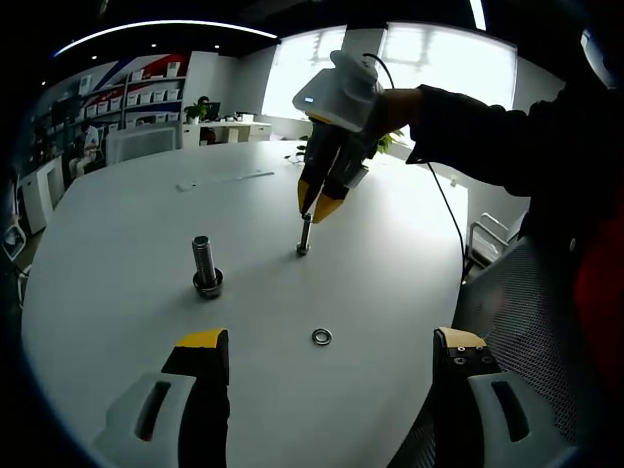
Prompt: At what distance from the camera does the point at x=266, y=277 appear, in inches? No need to be exact. Say it as you would aloud.
Response: Ten inches.

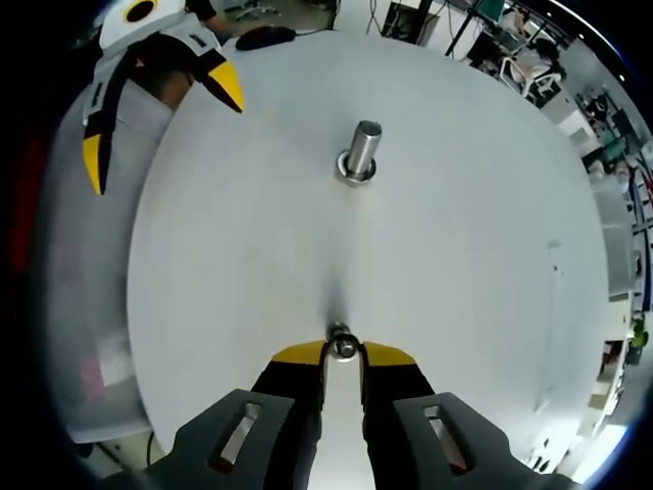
Prompt: At what distance from the camera does the point at x=180, y=236 appear, in inches? No need to be exact. Say it as you would aloud.
Response: Seven inches.

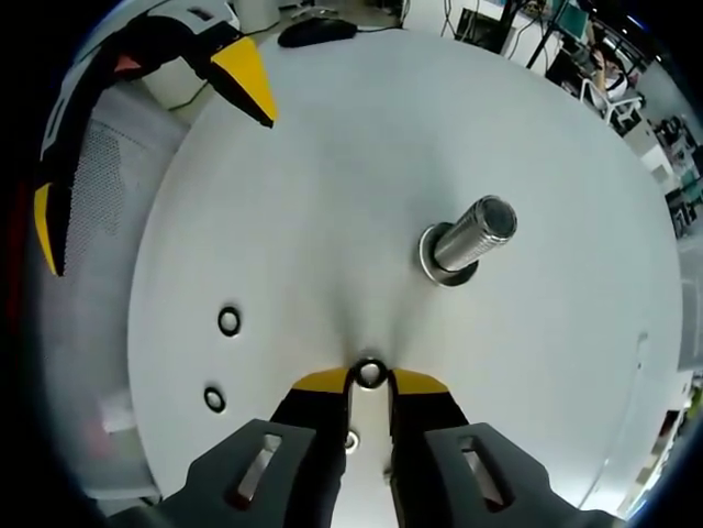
Prompt: At what distance from the camera does the point at x=215, y=426 appear, in inches? No need to be exact. Say it as you would aloud.
Response: Four inches.

